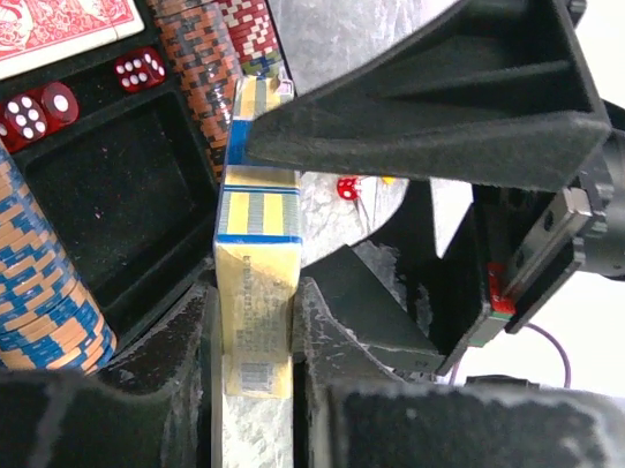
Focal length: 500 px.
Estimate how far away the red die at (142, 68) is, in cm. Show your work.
Physical size ≈ 2.3 cm
Edge pixels: (117, 77), (162, 62)
Size in the image = sqrt((162 - 117)^2 + (77 - 62)^2) = 47 px
Distance = focal length * physical size / size in the image = 500 * 2.3 / 47 = 24.5 cm
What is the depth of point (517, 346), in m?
0.772
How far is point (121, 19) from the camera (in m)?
0.229
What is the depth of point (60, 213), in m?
0.219
